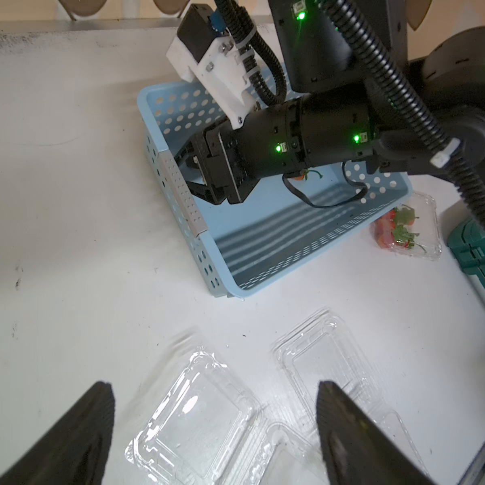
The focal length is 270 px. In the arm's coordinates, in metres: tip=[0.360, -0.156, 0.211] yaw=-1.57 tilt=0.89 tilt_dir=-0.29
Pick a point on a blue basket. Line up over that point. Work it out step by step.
Blue basket: pixel (250, 241)
Spot straight below the gripper: (149, 369)
Error right in the picture: about 0.113 m
Error up in the picture: about 0.138 m
Picture right, in the arm's axes = (cos(yaw), sin(yaw)) = (cos(-1.57), sin(-1.57)) = (0.001, -1.000)
Picture up, in the arm's axes = (-sin(yaw), cos(yaw)) = (1.000, 0.001)
Move = error right * picture right + error up * picture up = 0.113 * (0.001, -1.000) + 0.138 * (1.000, 0.001) = (0.138, -0.113) m
Target = tip + move = (0.360, -0.156) + (0.138, -0.113) = (0.498, -0.269) m
Length of the move = sqrt(0.138^2 + (-0.113)^2) = 0.178 m
Lined up already (within 0.02 m)? 0.178 >= 0.02, so no
